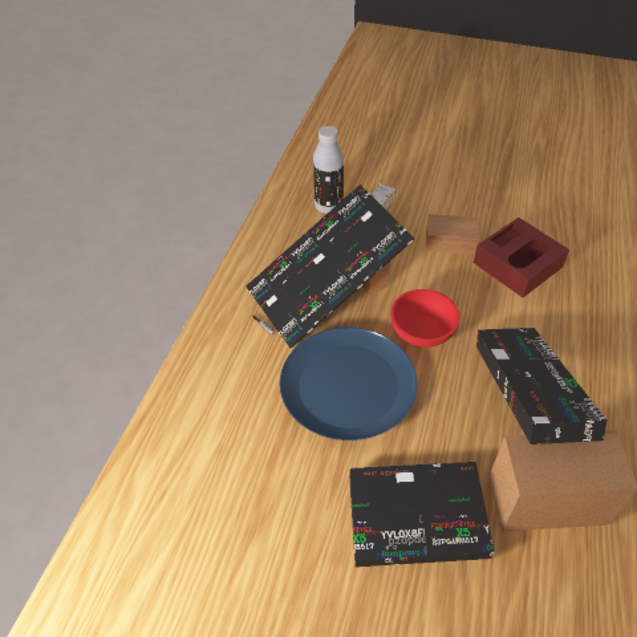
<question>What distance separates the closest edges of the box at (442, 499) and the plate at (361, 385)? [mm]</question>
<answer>about 41 millimeters</answer>
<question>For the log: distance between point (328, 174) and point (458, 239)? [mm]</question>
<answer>about 237 millimeters</answer>
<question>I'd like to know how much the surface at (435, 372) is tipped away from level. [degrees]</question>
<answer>about 0°</answer>
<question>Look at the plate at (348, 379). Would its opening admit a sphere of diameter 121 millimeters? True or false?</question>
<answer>true</answer>
